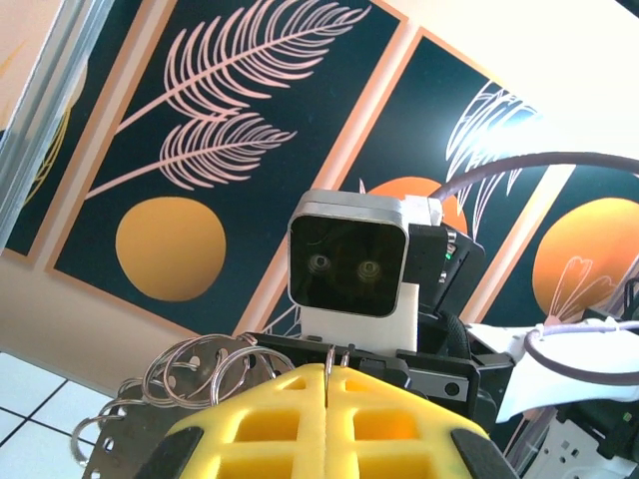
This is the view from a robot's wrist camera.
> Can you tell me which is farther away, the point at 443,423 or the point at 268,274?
the point at 268,274
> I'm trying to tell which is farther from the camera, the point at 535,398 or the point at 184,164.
the point at 184,164
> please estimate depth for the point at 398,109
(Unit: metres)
0.641m
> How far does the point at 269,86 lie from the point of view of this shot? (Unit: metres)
0.617m
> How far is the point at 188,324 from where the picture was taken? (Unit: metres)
0.675m
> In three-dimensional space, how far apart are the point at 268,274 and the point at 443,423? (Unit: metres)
0.618m
